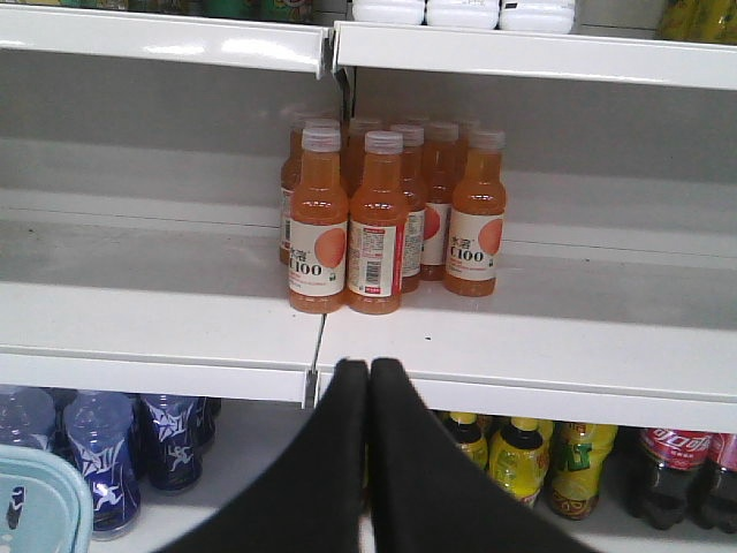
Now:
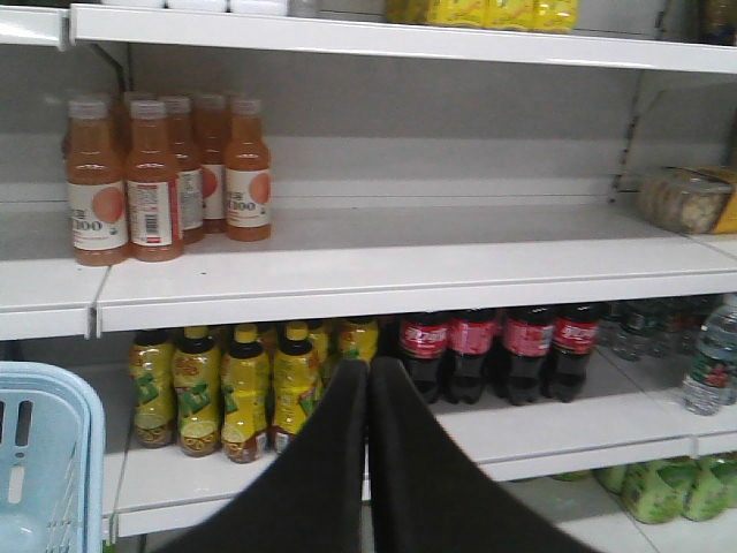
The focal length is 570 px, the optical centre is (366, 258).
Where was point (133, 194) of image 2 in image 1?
[357, 236]
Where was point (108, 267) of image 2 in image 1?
[323, 317]
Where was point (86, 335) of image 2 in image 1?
[303, 404]
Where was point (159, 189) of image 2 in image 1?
[386, 234]
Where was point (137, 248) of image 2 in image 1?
[353, 296]
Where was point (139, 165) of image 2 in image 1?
[368, 205]
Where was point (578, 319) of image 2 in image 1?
out of view
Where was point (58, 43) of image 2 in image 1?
[317, 68]
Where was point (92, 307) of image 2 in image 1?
[311, 370]
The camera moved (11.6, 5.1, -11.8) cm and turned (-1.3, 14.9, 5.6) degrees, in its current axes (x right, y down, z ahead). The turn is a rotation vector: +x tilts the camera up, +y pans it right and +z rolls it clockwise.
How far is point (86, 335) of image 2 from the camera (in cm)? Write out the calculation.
In image 1: (303, 404)
Lens distortion: small
With the camera's turn undone = (303, 404) rotated by (1.3, -14.9, -5.6) degrees = (161, 412)
Parallax in y = 412 − 335 = 77 px
Pixels from centre = 412 − 258 = 154 px
Depth = (focal length × move down − pixels from centre × move ahead) / parallax = (570 × 5.1 − 154 × (-11.8)) / 77 = (2907 − (-1817.2)) / 77 = 4724.2 / 77 = 61.4 cm
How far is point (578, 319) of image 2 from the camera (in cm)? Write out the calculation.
In image 1: out of view, so can't triangulate
Depth ≈ 94.5 cm
